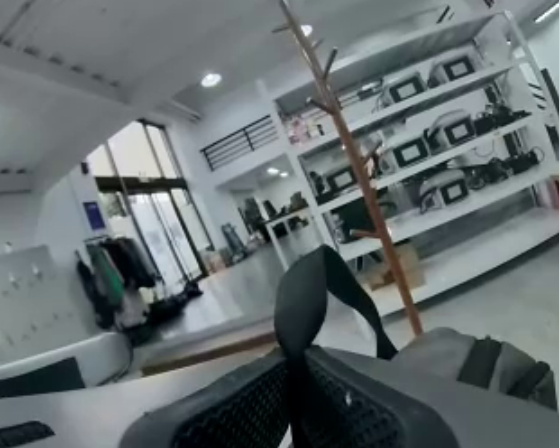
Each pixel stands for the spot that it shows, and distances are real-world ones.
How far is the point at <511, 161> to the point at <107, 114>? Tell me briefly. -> They're about 3.89 meters apart.
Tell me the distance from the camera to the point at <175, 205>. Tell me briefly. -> Depth: 6.74 meters.
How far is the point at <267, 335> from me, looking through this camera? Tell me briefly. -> I'd say 2.27 meters.
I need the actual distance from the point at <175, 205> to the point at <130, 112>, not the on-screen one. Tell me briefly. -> Straight line: 4.37 meters.
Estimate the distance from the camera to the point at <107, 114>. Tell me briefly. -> 2.56 meters from the camera.
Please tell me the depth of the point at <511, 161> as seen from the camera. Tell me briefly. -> I'd say 1.76 meters.
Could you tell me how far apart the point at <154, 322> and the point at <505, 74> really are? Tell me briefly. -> approx 5.29 meters
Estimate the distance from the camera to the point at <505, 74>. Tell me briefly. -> Its depth is about 1.76 meters.
